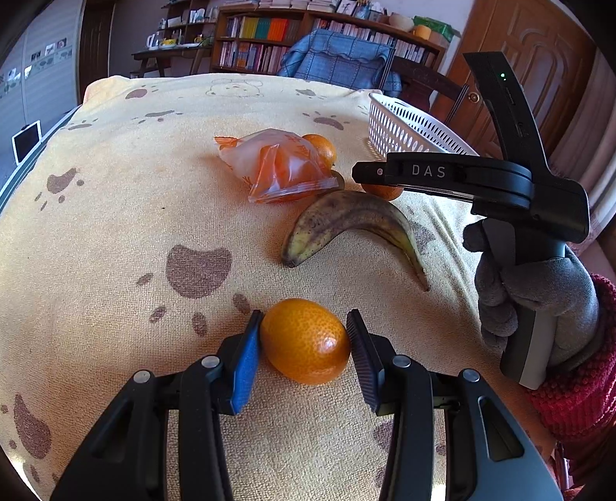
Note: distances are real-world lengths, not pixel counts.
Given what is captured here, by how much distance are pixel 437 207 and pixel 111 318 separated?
327 mm

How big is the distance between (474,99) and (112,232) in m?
1.634

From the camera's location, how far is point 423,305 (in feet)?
0.530

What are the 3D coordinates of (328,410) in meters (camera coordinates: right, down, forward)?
(0.010, 0.080, 0.100)

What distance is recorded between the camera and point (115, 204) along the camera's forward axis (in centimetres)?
14.2

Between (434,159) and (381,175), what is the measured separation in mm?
65

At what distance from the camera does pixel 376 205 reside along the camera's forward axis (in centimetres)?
18.0

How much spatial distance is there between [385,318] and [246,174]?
140 millimetres

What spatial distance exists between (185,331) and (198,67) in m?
2.179

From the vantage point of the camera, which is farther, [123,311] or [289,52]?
[289,52]

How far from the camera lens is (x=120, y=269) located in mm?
116

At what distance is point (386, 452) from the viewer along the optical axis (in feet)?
0.290

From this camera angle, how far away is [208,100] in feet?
0.945

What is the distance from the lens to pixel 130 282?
11.4 cm

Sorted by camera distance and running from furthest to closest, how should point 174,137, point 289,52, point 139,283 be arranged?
point 289,52, point 174,137, point 139,283

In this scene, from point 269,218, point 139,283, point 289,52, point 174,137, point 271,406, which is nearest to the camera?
point 271,406

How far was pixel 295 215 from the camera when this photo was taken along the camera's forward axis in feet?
0.603

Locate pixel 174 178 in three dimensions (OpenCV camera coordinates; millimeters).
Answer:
(-113, -62, 175)

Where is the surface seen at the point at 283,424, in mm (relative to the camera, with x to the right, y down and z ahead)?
(-11, 82, 91)

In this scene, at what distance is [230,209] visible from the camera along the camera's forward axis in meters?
0.170

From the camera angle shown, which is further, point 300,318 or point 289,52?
point 289,52

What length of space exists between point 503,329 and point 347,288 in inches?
4.44

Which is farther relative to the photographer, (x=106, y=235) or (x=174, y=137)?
(x=174, y=137)
